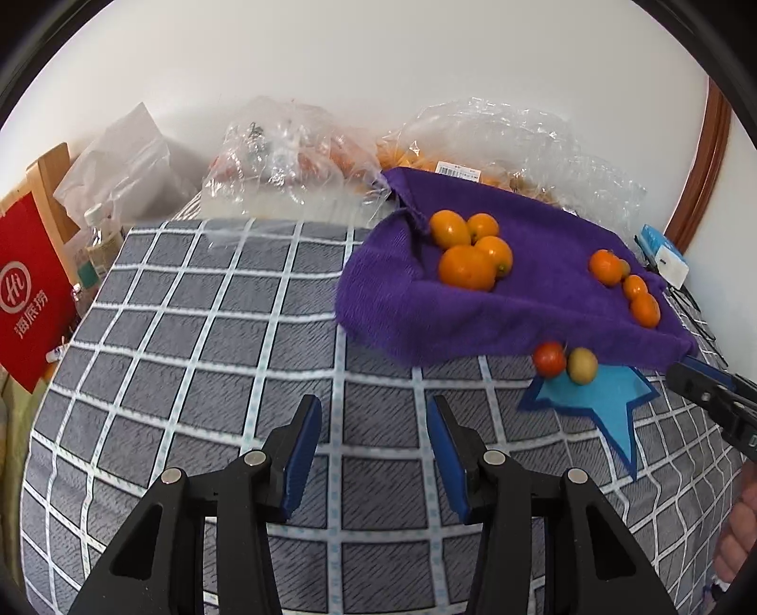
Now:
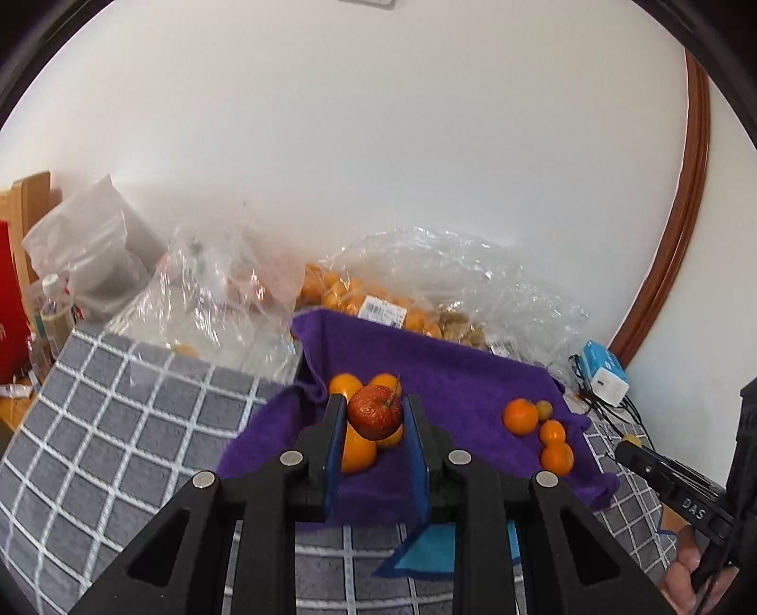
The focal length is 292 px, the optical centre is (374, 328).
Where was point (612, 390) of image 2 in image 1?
[674, 271]
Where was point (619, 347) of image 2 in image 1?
[673, 237]
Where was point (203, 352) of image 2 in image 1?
[286, 214]
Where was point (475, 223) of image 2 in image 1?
[526, 100]
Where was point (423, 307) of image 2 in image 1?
[493, 172]
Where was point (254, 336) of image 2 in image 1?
[339, 192]
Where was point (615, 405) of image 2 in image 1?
[678, 287]
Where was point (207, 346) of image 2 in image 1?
[290, 207]
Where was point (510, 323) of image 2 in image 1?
[575, 191]
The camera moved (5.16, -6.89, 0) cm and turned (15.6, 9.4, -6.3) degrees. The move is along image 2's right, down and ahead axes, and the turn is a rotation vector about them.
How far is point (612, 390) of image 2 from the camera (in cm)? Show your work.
In image 1: (674, 271)
Lens distortion: too large to triangulate
Estimated depth ≈ 41.0 cm
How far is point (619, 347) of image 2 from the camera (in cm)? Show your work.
In image 1: (673, 237)
Lens distortion: too large to triangulate
Estimated depth ≈ 54.4 cm
